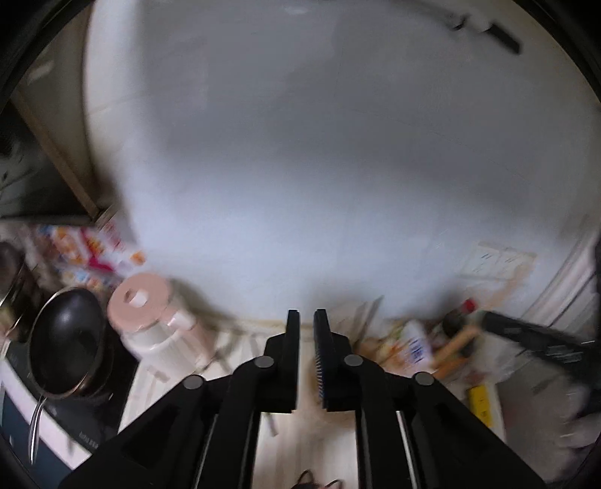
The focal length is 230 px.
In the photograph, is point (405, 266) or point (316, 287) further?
point (316, 287)

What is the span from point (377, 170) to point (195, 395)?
295mm

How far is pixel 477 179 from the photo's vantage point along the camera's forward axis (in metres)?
0.259

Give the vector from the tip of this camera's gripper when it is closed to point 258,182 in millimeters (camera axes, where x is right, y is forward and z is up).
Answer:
(-57, 158, 131)

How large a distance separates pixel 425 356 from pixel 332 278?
0.729ft

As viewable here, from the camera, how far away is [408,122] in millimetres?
225

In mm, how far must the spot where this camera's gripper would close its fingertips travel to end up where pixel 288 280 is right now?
277

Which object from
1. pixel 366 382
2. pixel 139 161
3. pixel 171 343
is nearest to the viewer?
pixel 366 382

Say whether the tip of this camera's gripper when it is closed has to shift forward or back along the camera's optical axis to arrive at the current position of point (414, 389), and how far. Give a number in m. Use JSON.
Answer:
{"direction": "back", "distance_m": 0.073}

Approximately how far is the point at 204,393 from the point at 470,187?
385 mm

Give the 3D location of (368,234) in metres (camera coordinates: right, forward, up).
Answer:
(0.100, 0.339, 0.032)

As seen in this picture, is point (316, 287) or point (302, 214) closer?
point (302, 214)

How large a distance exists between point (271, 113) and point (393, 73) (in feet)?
0.501

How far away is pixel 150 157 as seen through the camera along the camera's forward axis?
0.255 metres

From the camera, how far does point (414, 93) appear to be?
0.652 ft

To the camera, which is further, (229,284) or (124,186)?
(229,284)

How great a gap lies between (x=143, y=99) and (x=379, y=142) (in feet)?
1.044

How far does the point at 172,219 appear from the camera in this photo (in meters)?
0.326

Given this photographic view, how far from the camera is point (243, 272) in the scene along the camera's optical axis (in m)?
0.396

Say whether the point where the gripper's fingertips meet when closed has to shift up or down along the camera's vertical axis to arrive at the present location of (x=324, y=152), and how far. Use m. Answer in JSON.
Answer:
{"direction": "up", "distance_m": 0.161}

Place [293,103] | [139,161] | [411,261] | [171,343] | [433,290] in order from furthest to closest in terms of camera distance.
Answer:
1. [433,290]
2. [411,261]
3. [171,343]
4. [139,161]
5. [293,103]

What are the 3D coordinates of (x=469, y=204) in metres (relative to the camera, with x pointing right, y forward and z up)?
(0.264, 0.288, 0.081)

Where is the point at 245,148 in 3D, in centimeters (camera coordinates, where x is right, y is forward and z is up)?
(-7.0, 25.8, 13.3)

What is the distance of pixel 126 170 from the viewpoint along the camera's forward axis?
10.35 inches

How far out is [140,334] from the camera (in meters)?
0.262

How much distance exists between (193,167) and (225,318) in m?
0.347

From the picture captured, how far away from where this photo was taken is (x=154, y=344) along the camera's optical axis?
11.34 inches
